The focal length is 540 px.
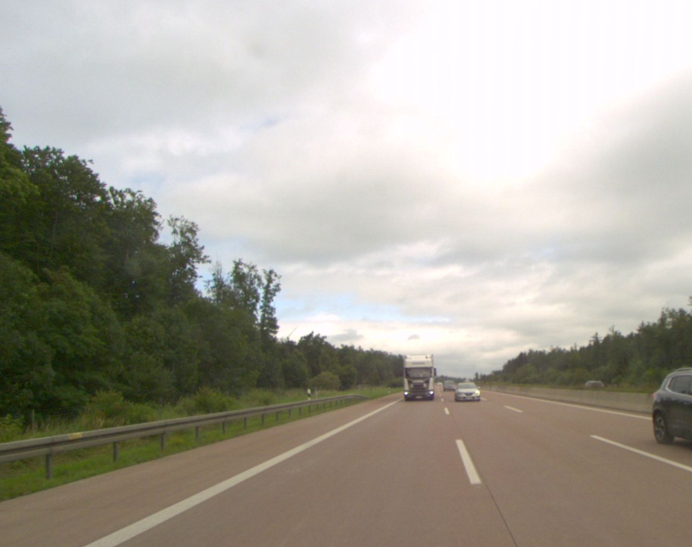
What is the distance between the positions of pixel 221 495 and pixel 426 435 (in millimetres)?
8684

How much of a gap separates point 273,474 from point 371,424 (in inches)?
442

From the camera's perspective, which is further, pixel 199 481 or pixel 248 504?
pixel 199 481

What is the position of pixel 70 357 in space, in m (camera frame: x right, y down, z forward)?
(-19.64, 6.57, 43.58)

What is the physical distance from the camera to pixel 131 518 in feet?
23.8

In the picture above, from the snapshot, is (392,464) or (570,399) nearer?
(392,464)

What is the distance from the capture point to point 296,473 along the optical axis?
392 inches

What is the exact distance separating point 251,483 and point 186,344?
177 feet

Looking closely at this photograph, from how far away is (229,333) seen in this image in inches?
2747

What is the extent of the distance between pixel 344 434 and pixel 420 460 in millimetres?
6701

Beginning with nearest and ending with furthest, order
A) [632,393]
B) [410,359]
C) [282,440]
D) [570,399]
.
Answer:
[632,393] < [282,440] < [570,399] < [410,359]

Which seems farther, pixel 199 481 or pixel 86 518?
pixel 199 481

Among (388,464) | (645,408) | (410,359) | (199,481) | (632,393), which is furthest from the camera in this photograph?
(410,359)

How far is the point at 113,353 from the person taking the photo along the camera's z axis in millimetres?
50132

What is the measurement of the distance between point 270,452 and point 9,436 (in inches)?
445

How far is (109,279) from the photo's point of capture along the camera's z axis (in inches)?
2925

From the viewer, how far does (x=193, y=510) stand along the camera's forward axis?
765 cm

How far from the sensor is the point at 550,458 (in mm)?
9985

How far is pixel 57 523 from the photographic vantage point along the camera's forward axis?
7167 mm

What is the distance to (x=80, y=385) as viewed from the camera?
44.9 metres

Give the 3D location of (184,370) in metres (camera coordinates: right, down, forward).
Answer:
(-16.50, 10.57, 60.41)

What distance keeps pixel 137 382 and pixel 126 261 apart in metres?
20.3

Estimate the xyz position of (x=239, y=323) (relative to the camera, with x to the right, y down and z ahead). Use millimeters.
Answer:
(-13843, 7311, 78439)
